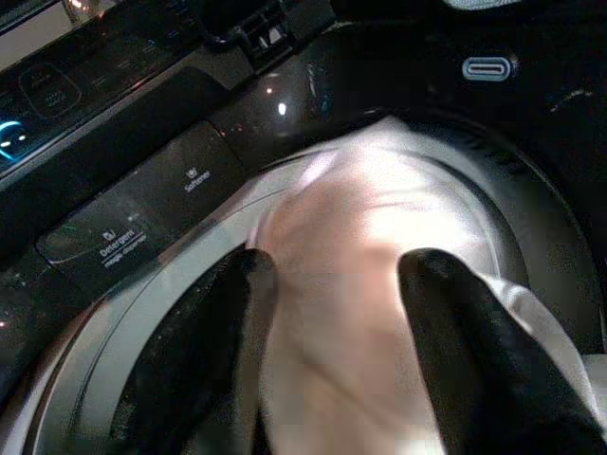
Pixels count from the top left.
Checking the point at (535, 354) against the point at (120, 71), the farther from the camera turns out to be the point at (120, 71).
The distance from the camera to the point at (546, 154) is 24.1 cm.
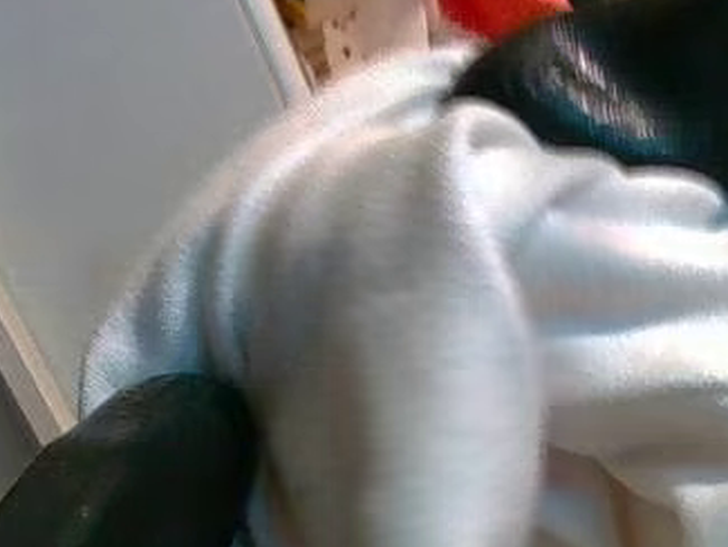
The distance from the camera to the point at (256, 438) is 8.9 cm.
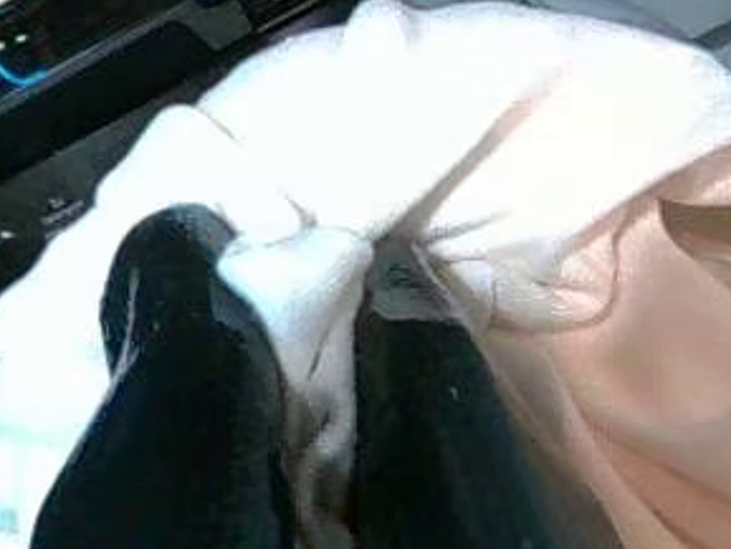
The distance from the camera to the point at (54, 135) is 73.2 cm.
